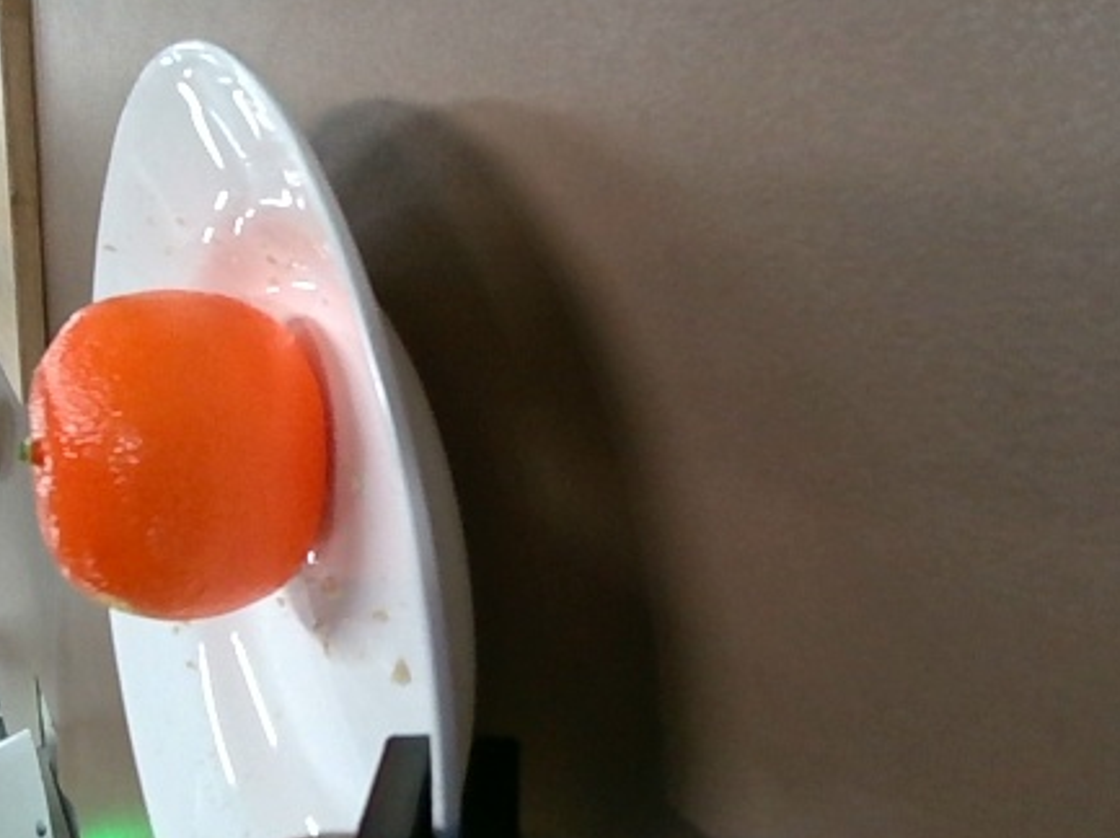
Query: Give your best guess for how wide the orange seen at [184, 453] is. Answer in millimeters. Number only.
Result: 61
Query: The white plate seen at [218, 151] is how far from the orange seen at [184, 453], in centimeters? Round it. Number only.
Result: 7
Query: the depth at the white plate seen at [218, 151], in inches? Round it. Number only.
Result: 8
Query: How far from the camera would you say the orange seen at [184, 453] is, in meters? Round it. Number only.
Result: 0.19
